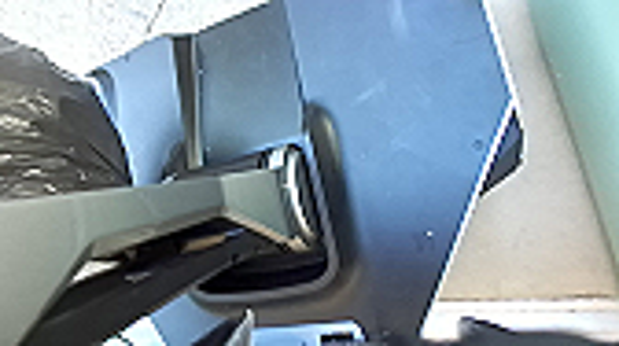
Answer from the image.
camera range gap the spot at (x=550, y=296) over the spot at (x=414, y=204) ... 20.4 cm.
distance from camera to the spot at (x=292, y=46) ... 48.2 cm.
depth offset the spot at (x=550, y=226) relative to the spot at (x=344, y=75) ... 15.5 cm.
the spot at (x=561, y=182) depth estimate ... 58.3 cm.
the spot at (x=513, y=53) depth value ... 59.7 cm.
